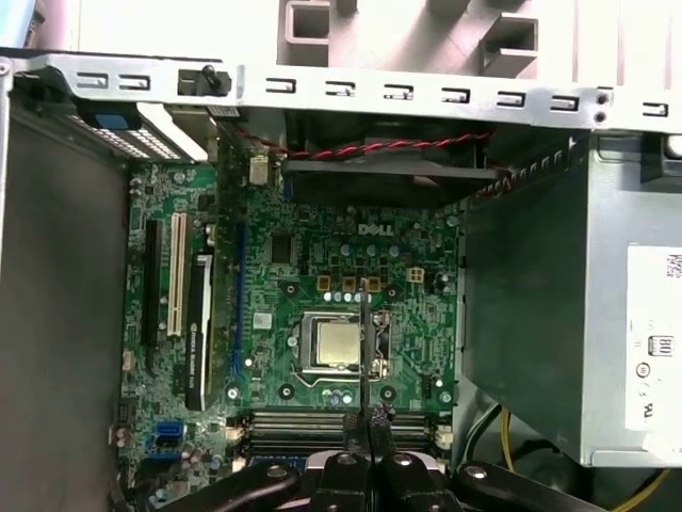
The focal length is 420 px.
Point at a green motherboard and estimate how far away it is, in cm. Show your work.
Location: (247, 280)
Edge pixels: (126, 319), (453, 341)
Span in the image = √((453 - 126)² + (341 - 319)²) = 328 px
Physical span ≈ 24.1 cm
Distance from the camera = focal length · physical span / span in the image = 420 · 24.1 / 328 = 30.9 cm
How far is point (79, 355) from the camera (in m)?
0.254
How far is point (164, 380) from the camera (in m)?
0.305
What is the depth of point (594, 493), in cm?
31.2
